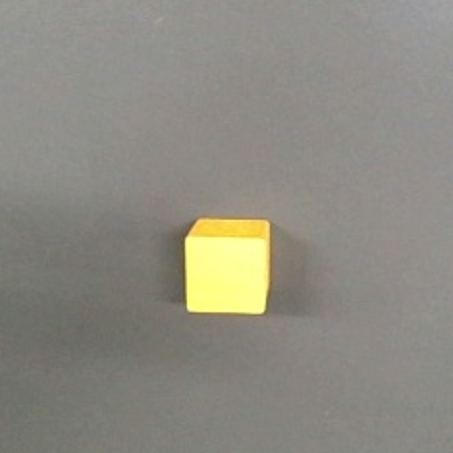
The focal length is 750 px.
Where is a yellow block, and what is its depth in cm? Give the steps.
Location: (224, 249)
Edges: (186, 266), (268, 266)
Size in the image = 268 - 186 = 82 px
Actual size: about 5.2 cm
Distance from the camera = focal length * actual size / size in the image = 750 * 5.2 / 82 = 47.6 cm
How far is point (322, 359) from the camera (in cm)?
53.6
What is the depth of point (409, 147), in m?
0.497
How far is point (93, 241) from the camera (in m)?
0.523
